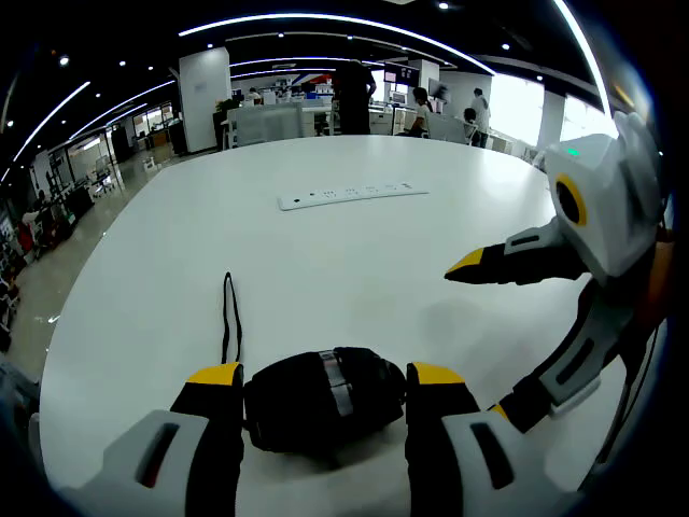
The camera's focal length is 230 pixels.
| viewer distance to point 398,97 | 2.81 meters |
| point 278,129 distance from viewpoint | 1.28 meters |
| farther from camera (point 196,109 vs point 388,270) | point 196,109 |
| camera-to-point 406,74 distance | 2.56 meters |
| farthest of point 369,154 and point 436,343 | point 369,154 |
